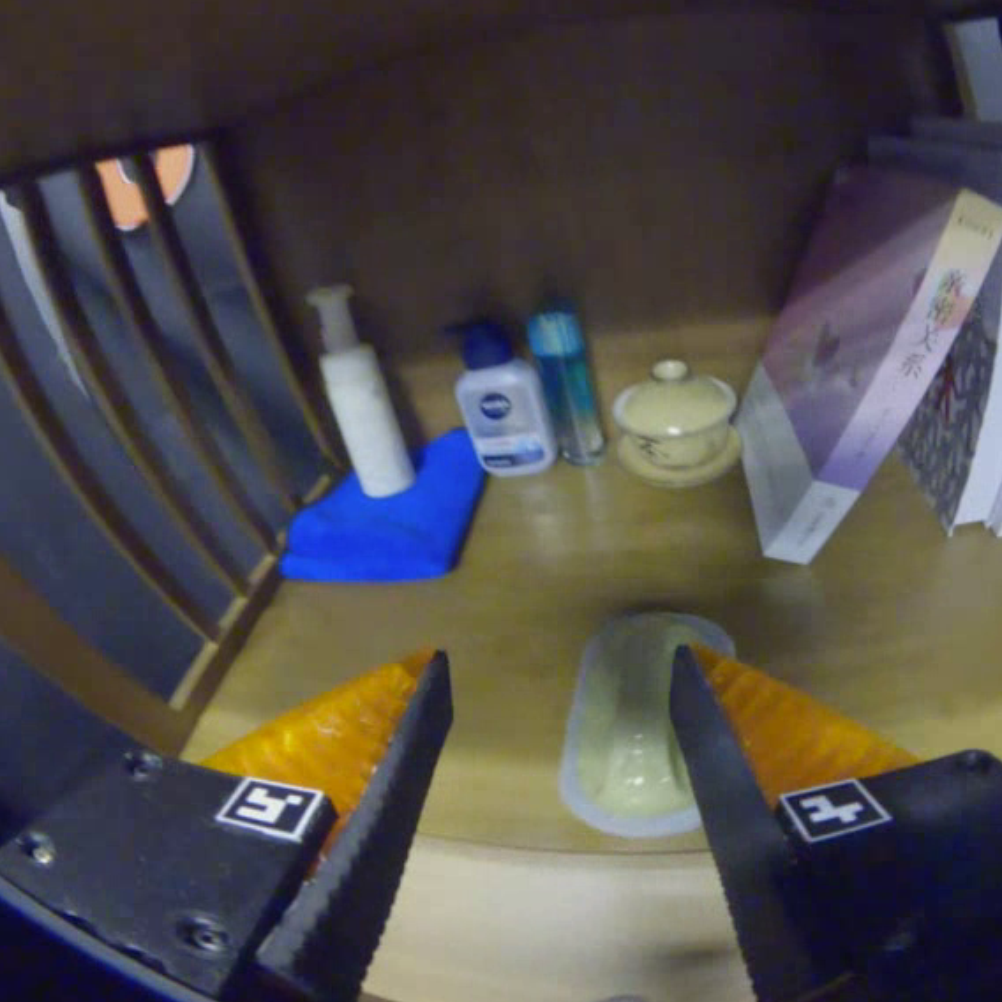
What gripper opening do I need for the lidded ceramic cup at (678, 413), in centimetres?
Something like 7.7 centimetres.
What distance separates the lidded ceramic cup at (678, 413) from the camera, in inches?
About 14.4 inches.
